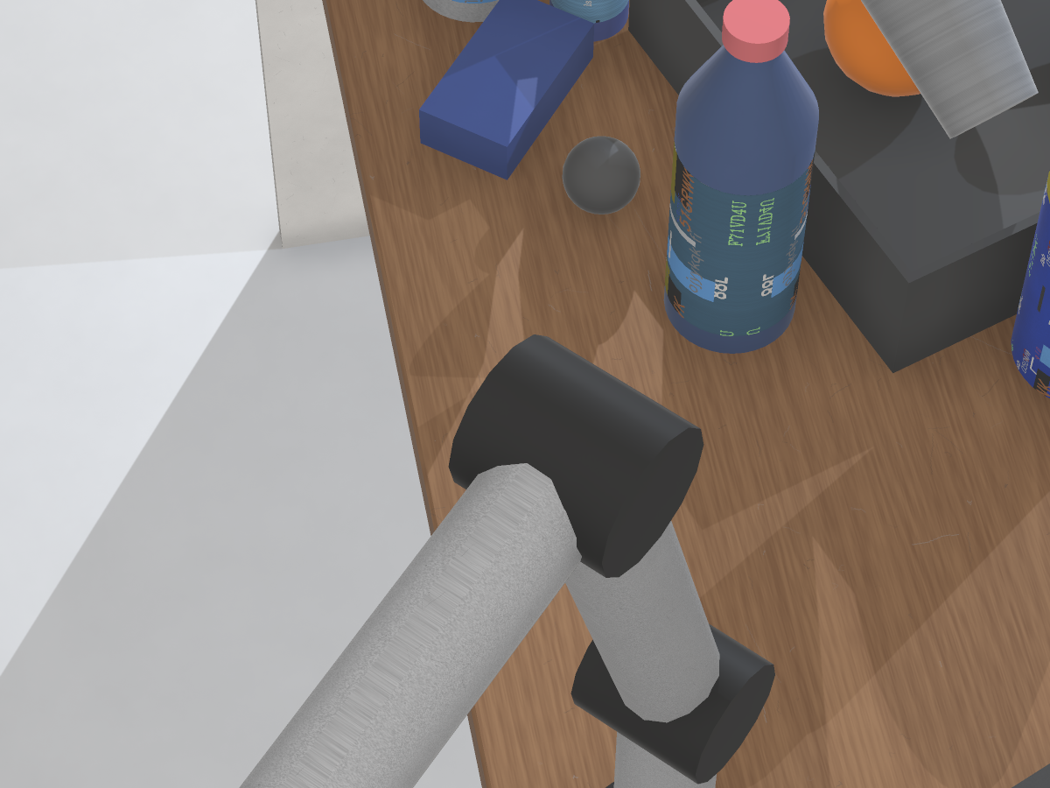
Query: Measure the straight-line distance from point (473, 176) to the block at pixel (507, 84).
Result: The 3D distance between point (473, 176) and the block at pixel (507, 84) comes to 0.05 metres.
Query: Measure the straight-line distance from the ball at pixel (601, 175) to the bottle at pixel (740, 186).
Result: The 3D distance between the ball at pixel (601, 175) and the bottle at pixel (740, 186) comes to 0.14 metres.
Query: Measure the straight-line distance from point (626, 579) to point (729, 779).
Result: The 3D distance between point (626, 579) and point (729, 779) comes to 0.38 metres.
